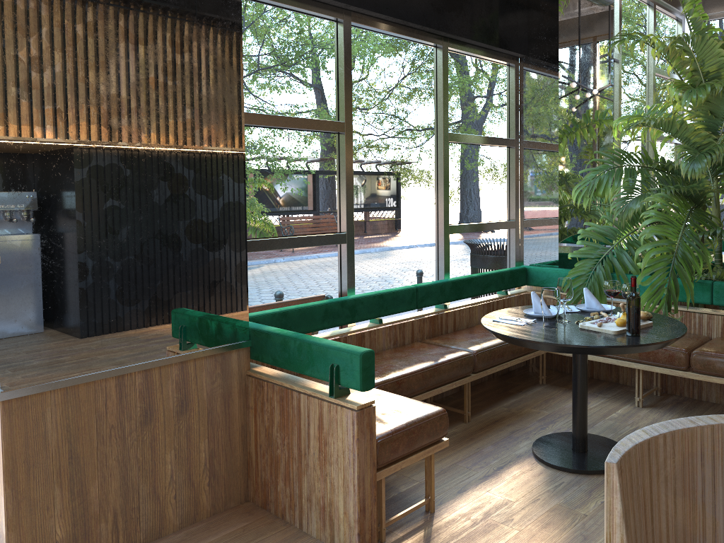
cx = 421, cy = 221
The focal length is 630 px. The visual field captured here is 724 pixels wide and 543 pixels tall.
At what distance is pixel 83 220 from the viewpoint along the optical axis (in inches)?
96.5

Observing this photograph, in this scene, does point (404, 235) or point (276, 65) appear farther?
point (404, 235)

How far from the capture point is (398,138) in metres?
4.39

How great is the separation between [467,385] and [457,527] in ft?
4.22

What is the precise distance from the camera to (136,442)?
2622 millimetres

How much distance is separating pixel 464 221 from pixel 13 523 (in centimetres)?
342

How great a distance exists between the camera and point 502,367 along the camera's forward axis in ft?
13.8

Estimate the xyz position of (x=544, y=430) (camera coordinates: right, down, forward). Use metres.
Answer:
(0.76, 1.29, 3.87)

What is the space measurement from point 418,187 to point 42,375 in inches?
108

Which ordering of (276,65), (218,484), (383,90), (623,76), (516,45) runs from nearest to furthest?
(218,484)
(276,65)
(383,90)
(516,45)
(623,76)

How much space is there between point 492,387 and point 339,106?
2.38 m

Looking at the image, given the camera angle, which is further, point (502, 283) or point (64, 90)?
point (502, 283)

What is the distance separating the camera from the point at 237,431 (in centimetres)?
298

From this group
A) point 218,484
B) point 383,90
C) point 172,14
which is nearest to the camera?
point 172,14

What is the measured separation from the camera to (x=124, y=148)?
2.56 meters

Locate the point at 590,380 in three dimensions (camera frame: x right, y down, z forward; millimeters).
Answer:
(1315, 1240, 4883)

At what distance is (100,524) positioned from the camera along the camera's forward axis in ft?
8.27

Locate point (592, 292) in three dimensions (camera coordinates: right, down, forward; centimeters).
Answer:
(130, 54, 476)

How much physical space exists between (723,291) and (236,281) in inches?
127

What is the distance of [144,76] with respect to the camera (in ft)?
8.57

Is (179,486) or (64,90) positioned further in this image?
(179,486)

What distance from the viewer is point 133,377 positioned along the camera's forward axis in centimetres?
261

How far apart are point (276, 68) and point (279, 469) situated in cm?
216
